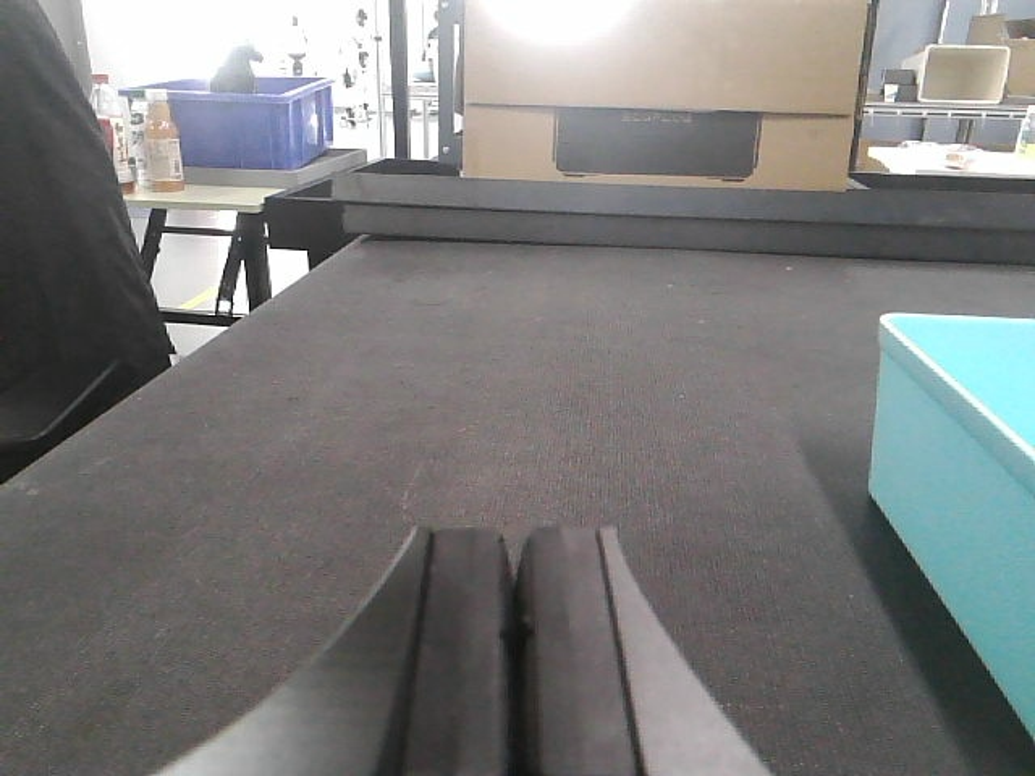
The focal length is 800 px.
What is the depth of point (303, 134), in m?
1.51
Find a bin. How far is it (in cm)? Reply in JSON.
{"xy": [958, 487], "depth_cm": 34.2}
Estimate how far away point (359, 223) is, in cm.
100.6
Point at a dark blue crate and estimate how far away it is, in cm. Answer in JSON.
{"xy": [245, 122], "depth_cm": 141.9}
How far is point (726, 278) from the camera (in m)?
0.86
